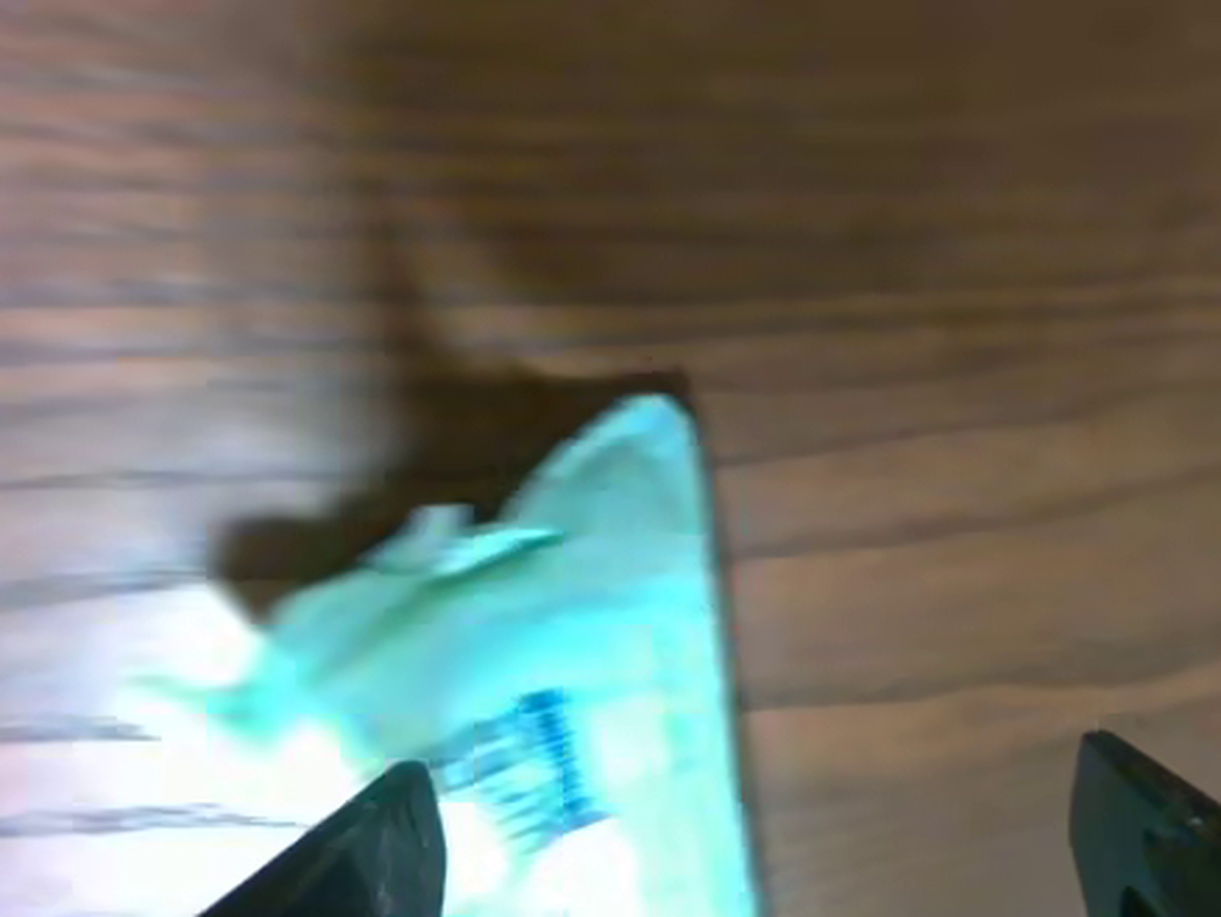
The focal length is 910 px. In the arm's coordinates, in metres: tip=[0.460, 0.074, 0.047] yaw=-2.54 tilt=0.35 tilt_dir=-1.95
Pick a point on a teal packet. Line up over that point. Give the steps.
Teal packet: at (503, 656)
Where the gripper would land: (645, 658)
Error right in the image ~ -0.021 m
Error up in the image ~ 0.003 m
Image right, in the arm's axes = (cos(yaw), sin(yaw)) = (cos(-2.54), sin(-2.54)) = (-0.824, -0.566)
Image up, in the arm's axes = (-sin(yaw), cos(yaw)) = (0.566, -0.824)
Move = error right * image right + error up * image up = -0.021 * (-0.824, -0.566) + 0.003 * (0.566, -0.824) = (0.019, 0.009) m
Target = tip + move = (0.460, 0.074) + (0.019, 0.009) = (0.479, 0.083) m
Length of the move = sqrt(0.019**2 + 0.009**2) = 0.021 m
Lined up before moving (within 0.02 m)? 0.021 >= 0.02, so no
